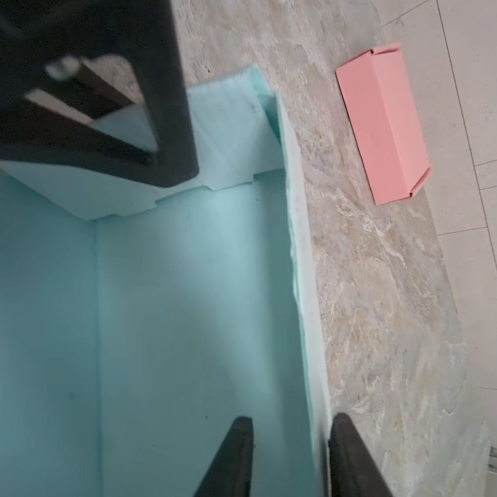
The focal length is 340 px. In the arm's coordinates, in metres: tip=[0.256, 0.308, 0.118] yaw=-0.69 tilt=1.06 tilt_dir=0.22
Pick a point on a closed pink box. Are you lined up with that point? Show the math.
Closed pink box: at (386, 124)
Spot straight below the gripper: (119, 403)
Error right in the picture ~ 0.230 m
Error up in the picture ~ 0.237 m
Picture right, in the arm's axes = (cos(yaw), sin(yaw)) = (cos(-0.69), sin(-0.69)) = (0.771, -0.637)
Picture up, in the arm's axes = (-sin(yaw), cos(yaw)) = (0.637, 0.771)
Move = error right * picture right + error up * picture up = 0.230 * (0.771, -0.637) + 0.237 * (0.637, 0.771) = (0.328, 0.036) m
Goal = tip + move = (0.256, 0.308) + (0.328, 0.036) = (0.584, 0.344) m
Distance to move = sqrt(0.328**2 + 0.036**2) = 0.330 m
Lined up (within 0.02 m)? 0.330 >= 0.02, so no
